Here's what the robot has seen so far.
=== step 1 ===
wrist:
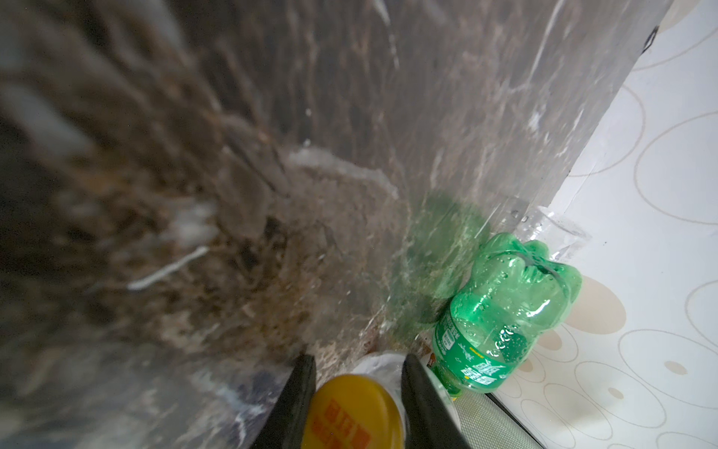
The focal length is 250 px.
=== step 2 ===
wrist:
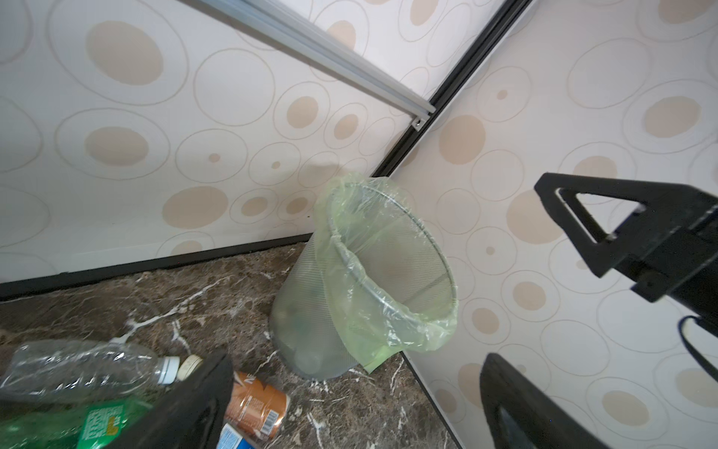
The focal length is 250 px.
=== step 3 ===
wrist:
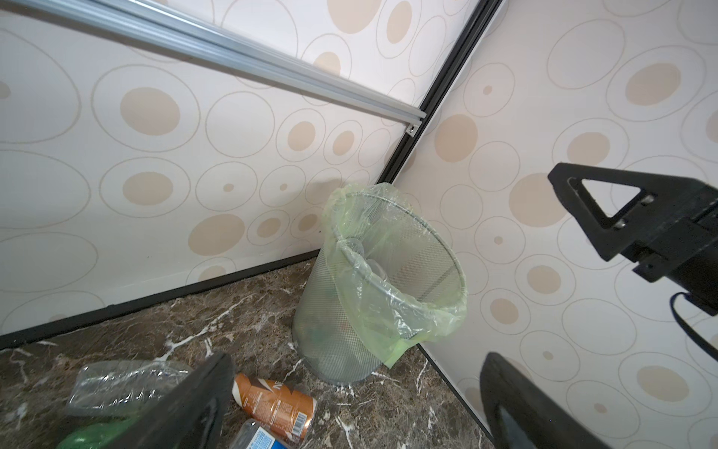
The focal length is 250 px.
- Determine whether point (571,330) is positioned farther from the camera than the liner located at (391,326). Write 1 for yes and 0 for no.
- 1
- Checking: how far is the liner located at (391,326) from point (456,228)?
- about 0.40 meters
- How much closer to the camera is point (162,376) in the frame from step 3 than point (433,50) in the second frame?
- 0.13 meters
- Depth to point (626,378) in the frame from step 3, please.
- about 0.47 meters
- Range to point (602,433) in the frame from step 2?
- about 0.48 meters
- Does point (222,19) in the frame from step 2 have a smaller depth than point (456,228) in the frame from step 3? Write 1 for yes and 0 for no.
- 1
